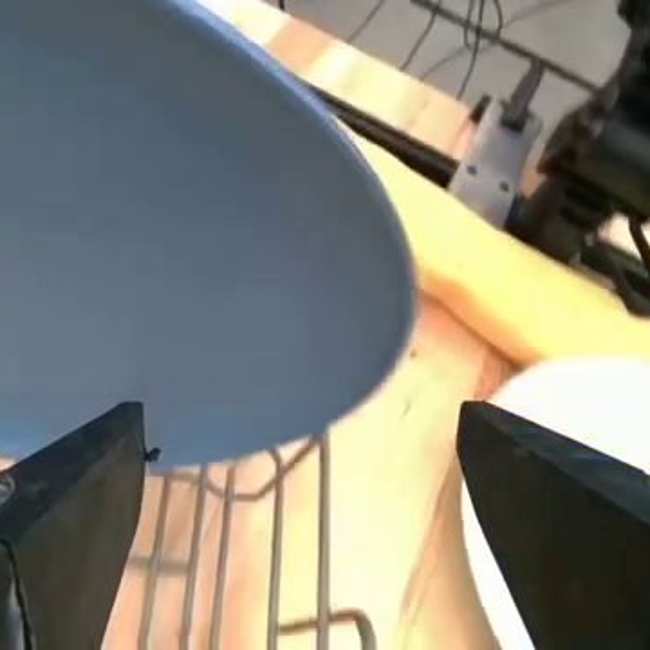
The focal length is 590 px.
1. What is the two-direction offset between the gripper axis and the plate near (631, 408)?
0.250 meters to the right / 0.134 meters down.
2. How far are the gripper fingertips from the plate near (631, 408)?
0.389 meters.
